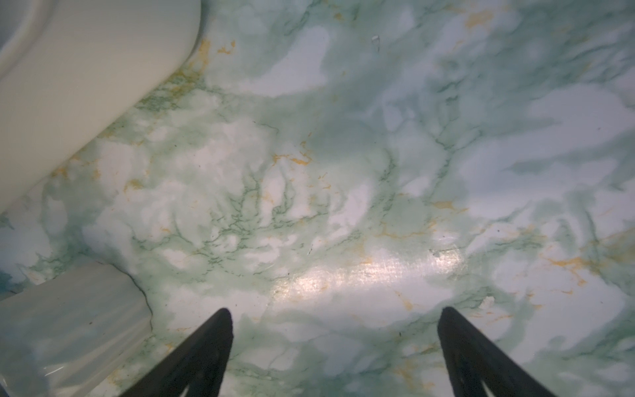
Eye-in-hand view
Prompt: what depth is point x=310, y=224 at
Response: Its depth is about 158 millimeters.

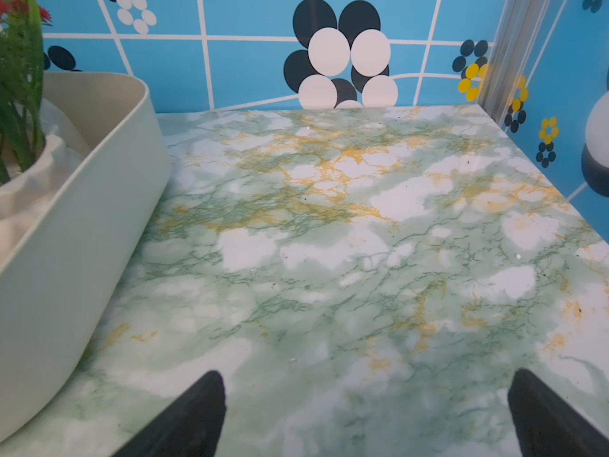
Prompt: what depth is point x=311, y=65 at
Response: Its depth is about 404 millimeters.

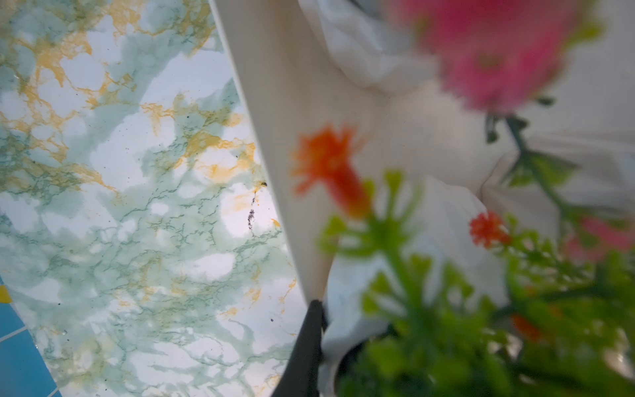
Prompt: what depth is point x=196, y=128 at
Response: Its depth is about 165 millimeters.

